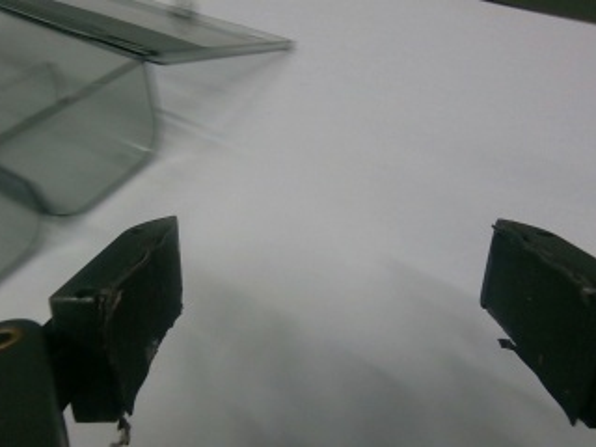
- Pixel [580, 269] further away than pixel [215, 192]?
- no
- Give me the range from the camera to pixel [66, 352]. [mm] No need to be exact. Tell me briefly.
- Close to 62 millimetres.
- Along the viewing direction, how far away is the box at [28, 159] (mm)? No need to be exact. Tell me briefly.
- That's 127 millimetres.
- Do you think pixel [272, 408] or pixel [358, 179] is closer to the camera? Tell me briefly.
- Pixel [272, 408] is nearer the lens.
- Is it the case that pixel [406, 21] lies farther from the camera than pixel [325, 209]?
- yes
- Give me the direct distance from pixel [580, 269] to the box at [28, 159]. [mm] No need to be exact. Tell me briefly.
- It comes to 150 millimetres.
